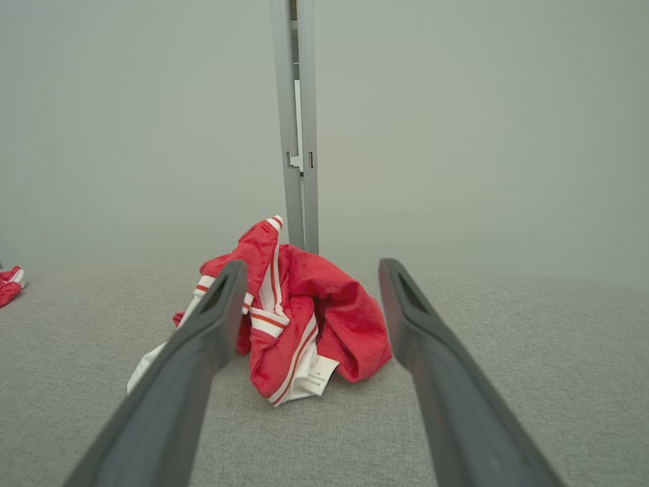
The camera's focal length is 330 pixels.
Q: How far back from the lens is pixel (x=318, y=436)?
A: Approx. 0.25 m
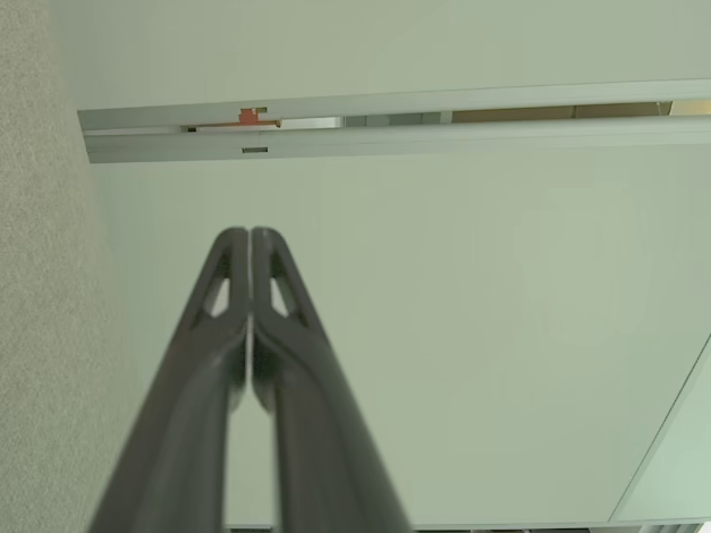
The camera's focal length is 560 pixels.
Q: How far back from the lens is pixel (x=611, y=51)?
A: Approx. 0.73 m
